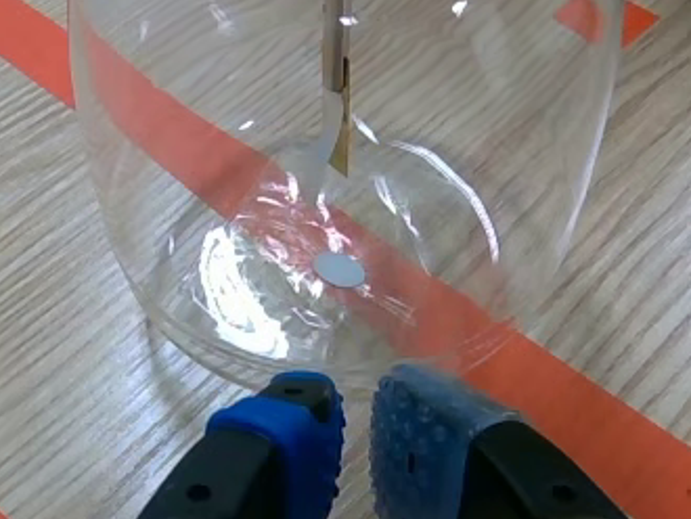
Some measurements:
The picture puts the spot at 168,440 at a depth of 16.2 centimetres.
The spot at 553,335 and the spot at 155,415 are 8.5 centimetres apart.
The distance between the lens and the spot at 447,423 is 10.5 centimetres.
The actual distance between the spot at 447,423 and the spot at 82,258 is close to 11.7 centimetres.
The spot at 42,448 appears at a camera distance of 16.1 centimetres.
Checking the spot at 155,415 against the spot at 82,258, the one with less depth is the spot at 155,415.
In camera coordinates, the spot at 76,277 has a depth of 18.9 centimetres.
Taking depth into account, the spot at 76,277 and the spot at 168,440 are 5.0 centimetres apart.
